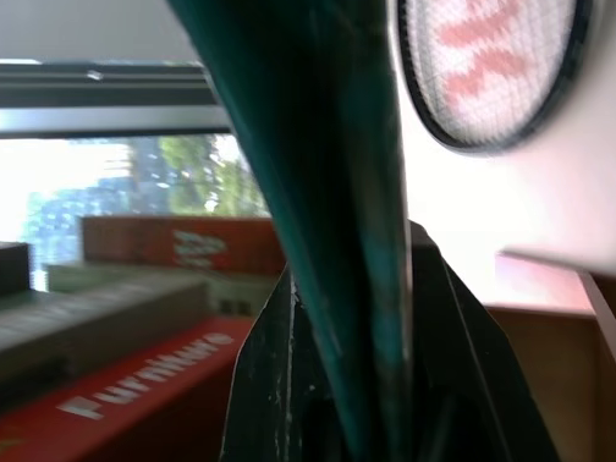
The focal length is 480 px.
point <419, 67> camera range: 51.4 cm.
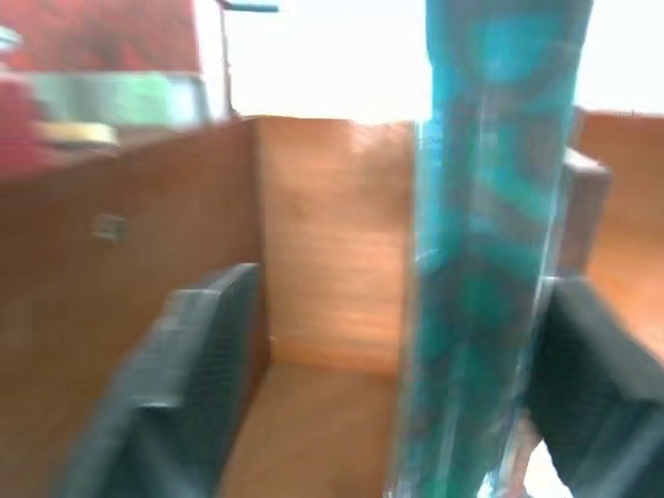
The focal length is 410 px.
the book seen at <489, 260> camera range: 6.6 cm.
